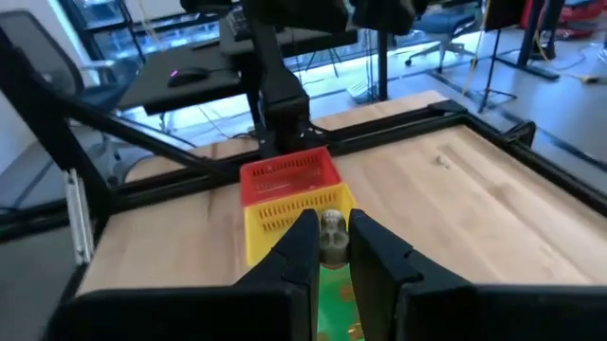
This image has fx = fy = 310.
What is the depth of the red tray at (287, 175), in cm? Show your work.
True size ≈ 15.4 cm
Opposite edges: (241, 186), (333, 164)
Apparent size = √((333 - 241)² + (186 - 164)²) = 95 px
Distance = focal length · true size / apparent size = 310 · 15.4 / 95 = 50.3 cm
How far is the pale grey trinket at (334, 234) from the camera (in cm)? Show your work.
True size ≈ 2.2 cm
Opposite edges: (334, 209), (334, 269)
Apparent size = 269 - 209 = 60 px
Distance = focal length · true size / apparent size = 310 · 2.2 / 60 = 11.4 cm
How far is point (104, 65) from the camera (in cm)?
234.1
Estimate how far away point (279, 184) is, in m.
0.557
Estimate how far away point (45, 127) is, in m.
0.453
